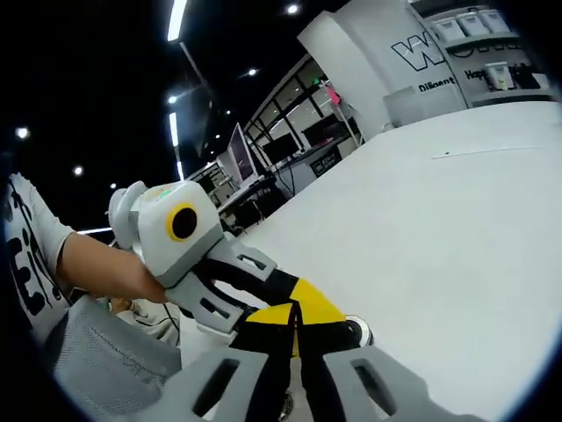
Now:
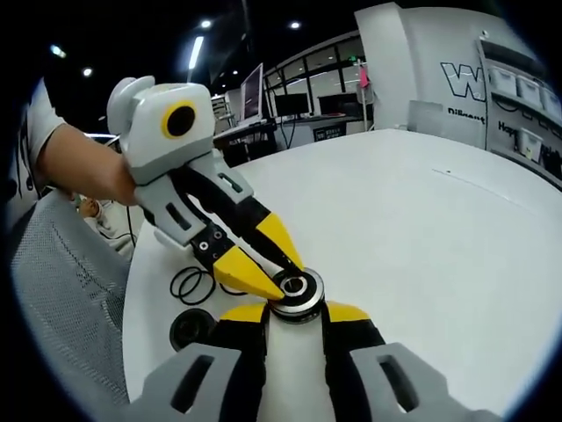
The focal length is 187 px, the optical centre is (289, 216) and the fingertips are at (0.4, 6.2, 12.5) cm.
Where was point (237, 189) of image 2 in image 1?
[260, 266]
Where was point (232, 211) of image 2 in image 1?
[262, 288]
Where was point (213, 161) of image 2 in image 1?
[229, 244]
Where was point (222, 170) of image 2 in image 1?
[240, 251]
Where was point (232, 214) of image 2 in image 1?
[263, 290]
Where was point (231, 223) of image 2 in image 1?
[265, 297]
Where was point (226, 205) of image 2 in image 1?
[255, 284]
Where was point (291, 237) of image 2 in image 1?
[324, 293]
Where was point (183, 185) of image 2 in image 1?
[208, 276]
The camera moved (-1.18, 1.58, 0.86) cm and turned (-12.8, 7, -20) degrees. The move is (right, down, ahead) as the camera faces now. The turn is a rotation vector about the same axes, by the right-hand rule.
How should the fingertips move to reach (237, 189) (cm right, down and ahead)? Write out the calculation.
Match in image 1: (260, 266)
Lens distortion: too large to triangulate
Depth by eye ~ 14.2 cm
Right of the camera ~ -4.1 cm
Down from the camera ~ -2.1 cm
From the fingertips = (right, down, depth) - fingertips = (-4.1, -2.1, 14.2) - (0.4, 6.2, 12.5) = (-4.5, -8.3, 1.7) cm
Would closing now pinch that exact spot? no
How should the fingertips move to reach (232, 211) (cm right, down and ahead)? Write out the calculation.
Match in image 1: (262, 288)
Lens distortion: too large to triangulate
Depth by eye ~ 13.3 cm
Right of the camera ~ -4.2 cm
Down from the camera ~ -0.3 cm
From the fingertips = (right, down, depth) - fingertips = (-4.2, -0.3, 13.3) - (0.4, 6.2, 12.5) = (-4.6, -6.5, 0.8) cm
Would closing now pinch that exact spot? no
